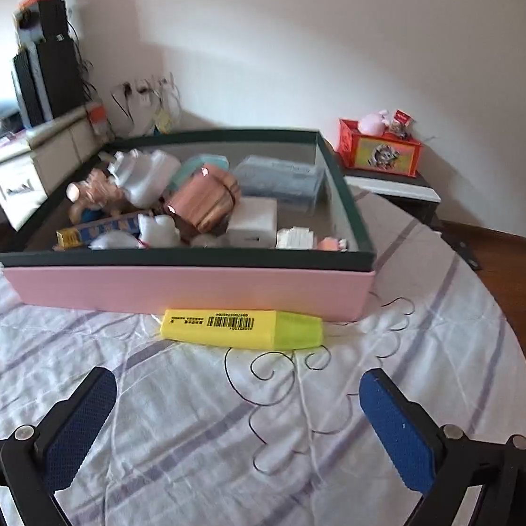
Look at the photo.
- Estimate the yellow highlighter located at <271, 331>'s real width, not how big it looks in the image.
- 0.023 m.
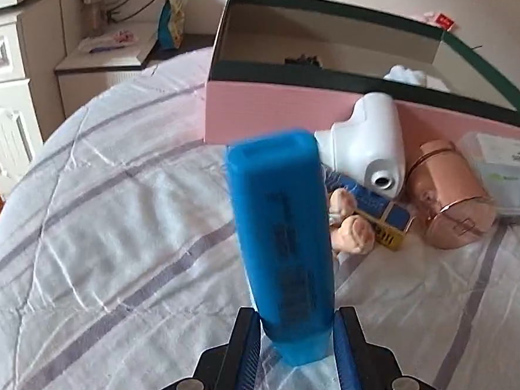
- Estimate the blue case located at <276, 173>'s real width, not how big it looks in the image.
- 0.024 m.
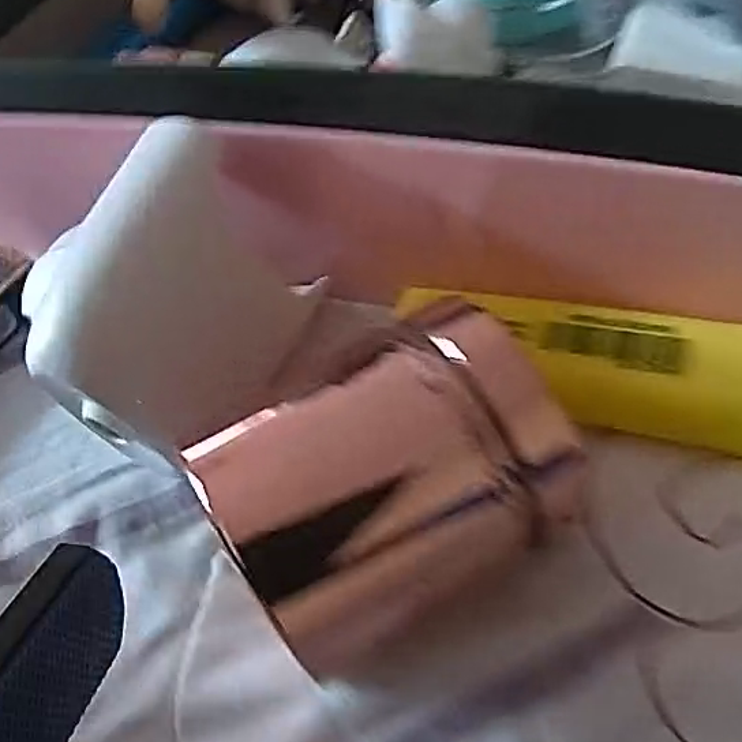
- Estimate the rose-gold jar located at <373, 495>'s real width, not how big it looks in the image.
- 0.052 m.
